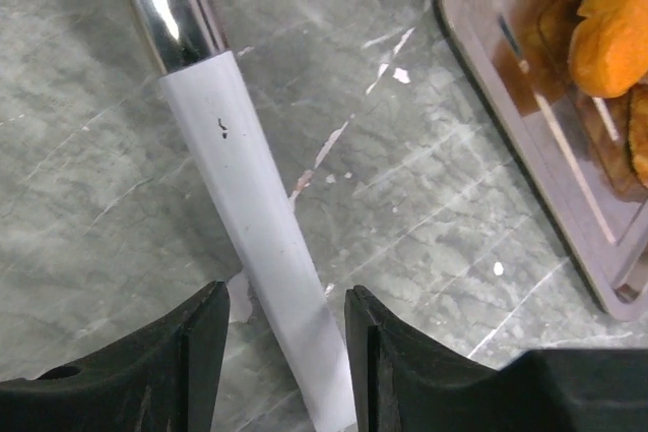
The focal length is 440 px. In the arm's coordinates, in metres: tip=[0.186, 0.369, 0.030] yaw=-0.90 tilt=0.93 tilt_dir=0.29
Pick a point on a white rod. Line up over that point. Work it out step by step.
White rod: at (204, 88)
Where the gripper would land: (284, 296)
Offset right in the image ≈ -0.031 m
Offset up in the image ≈ 0.063 m
Image right, in the arm's axes = (cos(yaw), sin(yaw)) = (cos(-0.90), sin(-0.90)) = (0.622, -0.783)
Image up, in the arm's axes = (-sin(yaw), cos(yaw)) = (0.783, 0.622)
Move = offset right * image right + offset up * image up = -0.031 * (0.622, -0.783) + 0.063 * (0.783, 0.622) = (0.030, 0.063) m
Goal = tip + move = (0.186, 0.369) + (0.030, 0.063) = (0.216, 0.432) m
Distance to move = sqrt(0.030^2 + 0.063^2) = 0.070 m
Lined up to begin with (within 0.02 m)? 0.070 >= 0.02, so no
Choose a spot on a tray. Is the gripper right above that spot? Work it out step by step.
Tray: at (626, 228)
Where the gripper would land: (284, 296)
Offset right in the image ≈ 0.256 m
Offset up in the image ≈ 0.023 m
Image right, in the arm's axes = (cos(yaw), sin(yaw)) = (cos(-0.90), sin(-0.90)) = (0.622, -0.783)
Image up, in the arm's axes = (-sin(yaw), cos(yaw)) = (0.783, 0.622)
Move = offset right * image right + offset up * image up = 0.256 * (0.622, -0.783) + 0.023 * (0.783, 0.622) = (0.177, -0.186) m
Goal = tip + move = (0.186, 0.369) + (0.177, -0.186) = (0.363, 0.183) m
Distance to move = sqrt(0.177^2 + (-0.186)^2) = 0.257 m
Lined up (within 0.02 m)? 0.257 >= 0.02, so no
